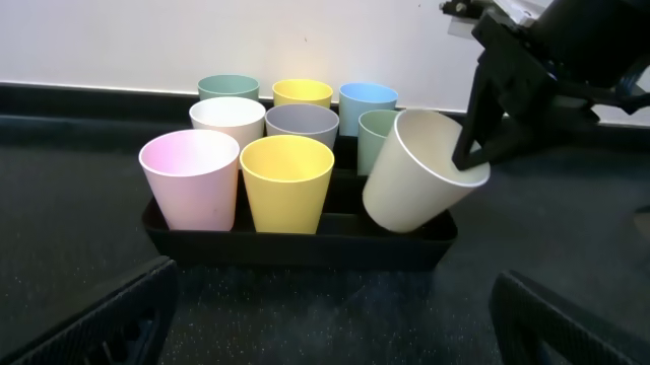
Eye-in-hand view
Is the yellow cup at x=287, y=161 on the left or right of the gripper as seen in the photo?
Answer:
Left!
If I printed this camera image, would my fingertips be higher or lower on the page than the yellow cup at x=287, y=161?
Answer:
In the camera image, the fingertips appear lower than the yellow cup at x=287, y=161.
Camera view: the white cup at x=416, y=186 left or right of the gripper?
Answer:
Should be right.
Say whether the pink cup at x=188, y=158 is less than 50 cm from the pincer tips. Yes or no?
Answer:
yes
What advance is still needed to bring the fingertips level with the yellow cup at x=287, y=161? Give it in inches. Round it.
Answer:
Looks like 8 in.
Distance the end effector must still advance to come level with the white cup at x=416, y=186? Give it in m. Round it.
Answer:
Still 0.15 m.
